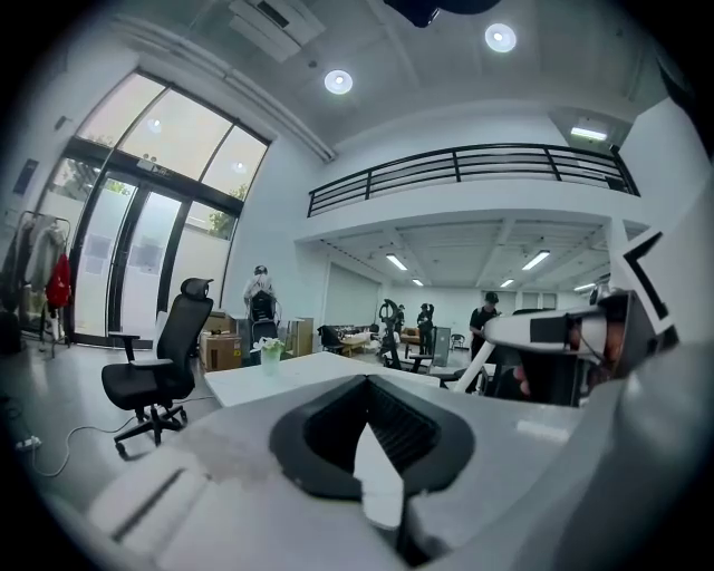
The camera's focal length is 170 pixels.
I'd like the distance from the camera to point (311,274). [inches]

151.7 inches

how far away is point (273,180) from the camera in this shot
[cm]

290.9 centimetres

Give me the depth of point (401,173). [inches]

99.1 inches

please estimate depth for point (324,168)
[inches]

149.5 inches

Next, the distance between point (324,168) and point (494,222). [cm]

405.9 centimetres

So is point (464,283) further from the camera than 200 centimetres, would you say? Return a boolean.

true

